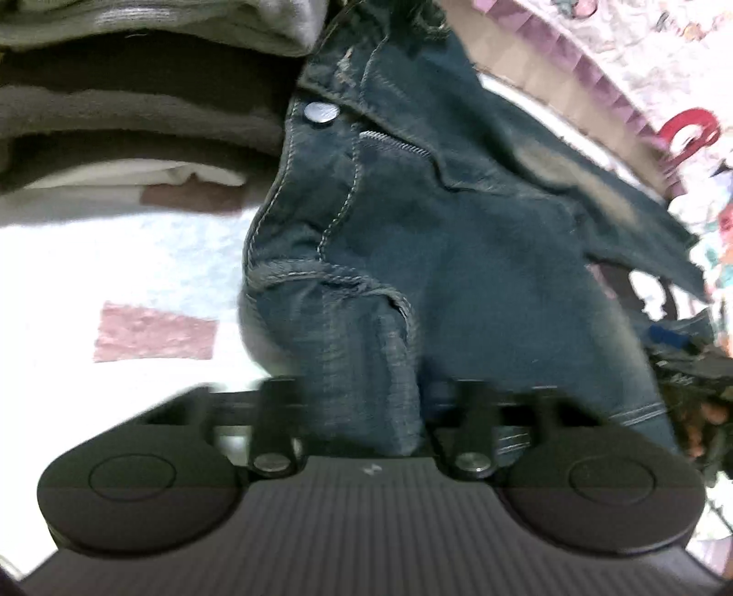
<question>does the white patterned blanket at (128, 256) exceed 30 centimeters in distance from the camera</question>
<answer>no</answer>
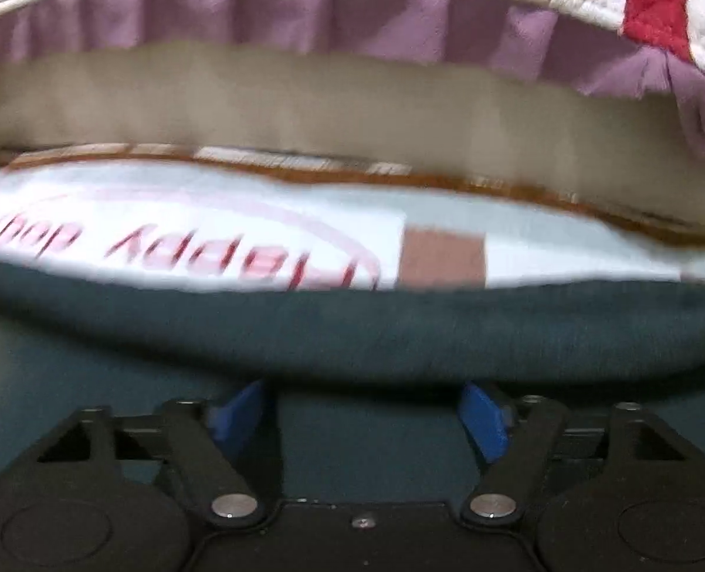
<question>does the purple ruffle at (345, 16) exceed 10 centimeters in distance from the camera</question>
<answer>yes</answer>
